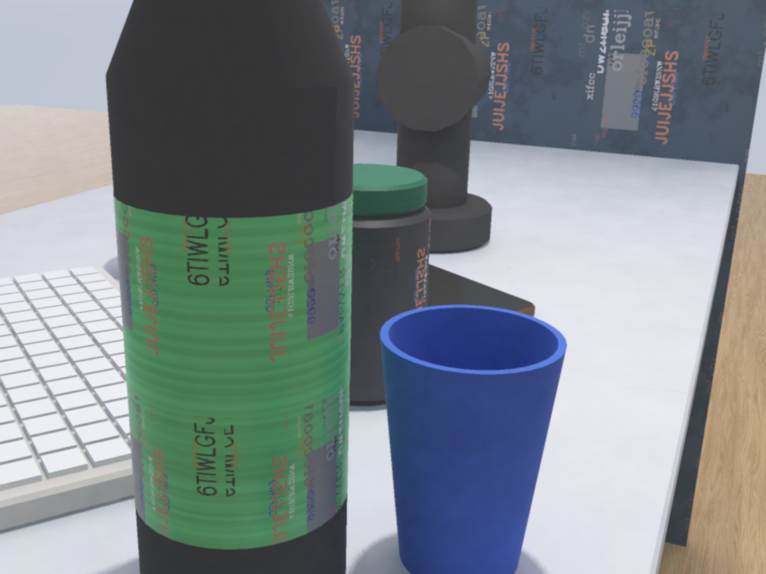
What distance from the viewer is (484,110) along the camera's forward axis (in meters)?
1.33

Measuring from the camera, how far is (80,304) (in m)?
0.57

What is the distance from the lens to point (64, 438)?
0.40 m

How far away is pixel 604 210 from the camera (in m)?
0.93

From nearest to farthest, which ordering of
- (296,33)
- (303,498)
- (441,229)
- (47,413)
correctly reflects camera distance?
(296,33) < (303,498) < (47,413) < (441,229)

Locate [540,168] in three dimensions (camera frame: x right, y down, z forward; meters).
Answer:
(0.204, -0.153, 1.149)

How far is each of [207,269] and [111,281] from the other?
0.39 meters

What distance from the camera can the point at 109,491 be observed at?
379mm

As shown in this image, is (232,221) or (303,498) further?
(303,498)

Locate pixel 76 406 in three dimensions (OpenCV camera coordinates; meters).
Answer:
(-0.149, 0.058, 0.431)

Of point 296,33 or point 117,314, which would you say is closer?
point 296,33

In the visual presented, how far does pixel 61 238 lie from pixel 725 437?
4.665 ft

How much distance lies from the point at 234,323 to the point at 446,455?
0.09 meters

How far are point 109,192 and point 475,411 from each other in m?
0.74

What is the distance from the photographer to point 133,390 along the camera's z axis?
28.6 cm

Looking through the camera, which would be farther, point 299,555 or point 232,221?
point 299,555

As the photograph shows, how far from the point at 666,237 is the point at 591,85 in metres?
0.49

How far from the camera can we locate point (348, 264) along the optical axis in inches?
11.33

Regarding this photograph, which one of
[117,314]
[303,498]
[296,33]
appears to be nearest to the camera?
[296,33]

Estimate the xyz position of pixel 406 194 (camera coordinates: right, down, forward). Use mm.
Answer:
(12, -46, 445)

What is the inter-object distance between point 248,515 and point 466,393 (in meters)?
0.08

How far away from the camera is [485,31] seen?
1.30 metres

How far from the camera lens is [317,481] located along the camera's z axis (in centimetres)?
29.4
